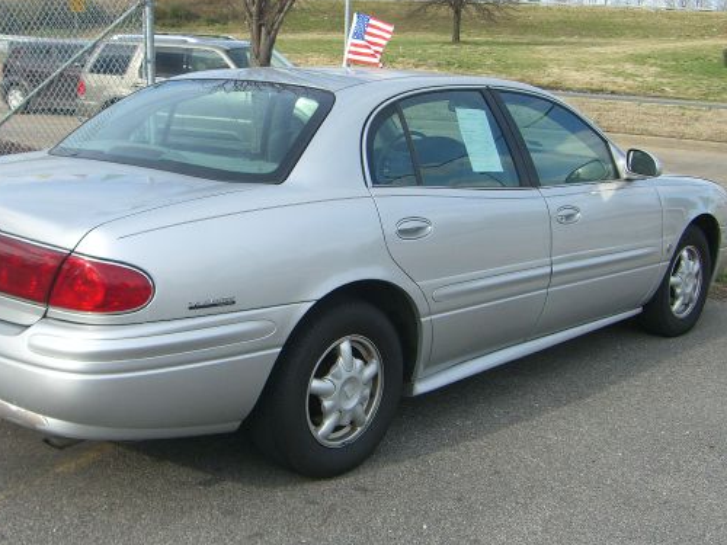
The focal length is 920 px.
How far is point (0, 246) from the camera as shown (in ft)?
9.89

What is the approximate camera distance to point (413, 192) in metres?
3.76

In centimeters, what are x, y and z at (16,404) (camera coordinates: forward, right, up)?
(293, -111, -42)

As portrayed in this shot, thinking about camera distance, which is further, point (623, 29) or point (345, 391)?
point (623, 29)

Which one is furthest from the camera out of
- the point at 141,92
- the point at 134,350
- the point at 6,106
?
the point at 6,106

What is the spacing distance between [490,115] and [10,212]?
2.29 m

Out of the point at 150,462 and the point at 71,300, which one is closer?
the point at 71,300

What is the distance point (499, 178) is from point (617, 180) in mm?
978

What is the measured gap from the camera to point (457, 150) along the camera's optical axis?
162 inches

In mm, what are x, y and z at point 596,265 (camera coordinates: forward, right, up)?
(4659, 1166, 37)

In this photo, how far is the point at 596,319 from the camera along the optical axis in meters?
4.94

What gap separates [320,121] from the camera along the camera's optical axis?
3.65m

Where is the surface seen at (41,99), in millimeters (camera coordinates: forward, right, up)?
(7747, -2746, 1475)

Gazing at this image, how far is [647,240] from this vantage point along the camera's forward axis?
5.03 meters

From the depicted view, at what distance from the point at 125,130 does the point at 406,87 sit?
1262 mm

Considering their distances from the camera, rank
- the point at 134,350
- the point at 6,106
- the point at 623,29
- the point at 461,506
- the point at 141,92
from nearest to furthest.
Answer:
1. the point at 134,350
2. the point at 461,506
3. the point at 141,92
4. the point at 6,106
5. the point at 623,29

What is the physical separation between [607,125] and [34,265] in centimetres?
1518

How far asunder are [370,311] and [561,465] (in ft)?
3.40

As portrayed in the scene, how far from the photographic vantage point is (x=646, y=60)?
40.2m

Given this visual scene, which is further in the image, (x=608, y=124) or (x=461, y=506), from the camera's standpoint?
(x=608, y=124)

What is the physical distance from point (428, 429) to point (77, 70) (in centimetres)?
527

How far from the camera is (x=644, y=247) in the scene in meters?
5.01

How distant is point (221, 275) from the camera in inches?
118
